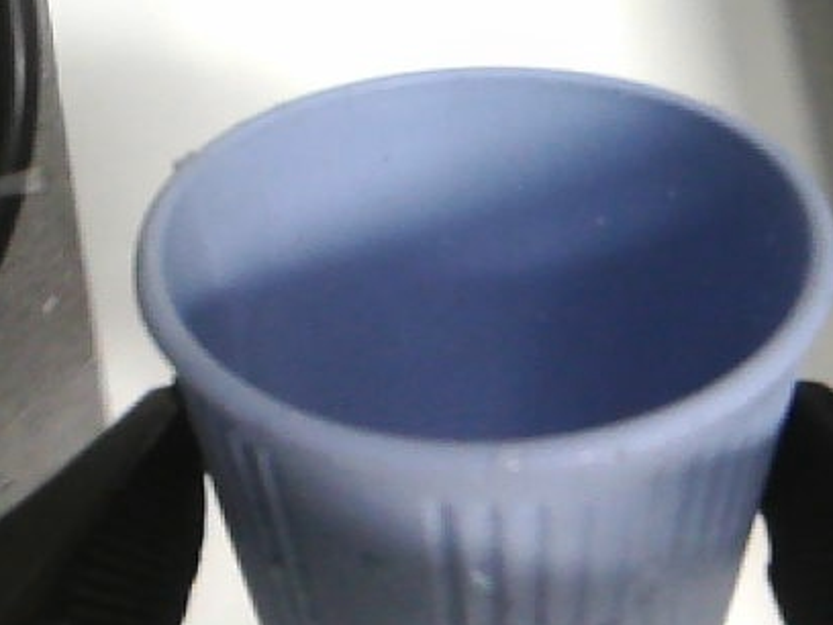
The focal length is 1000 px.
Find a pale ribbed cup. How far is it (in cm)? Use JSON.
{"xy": [482, 319], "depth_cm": 15.2}
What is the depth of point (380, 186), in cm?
13.9
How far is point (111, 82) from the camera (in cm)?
40.1
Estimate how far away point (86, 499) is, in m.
0.087
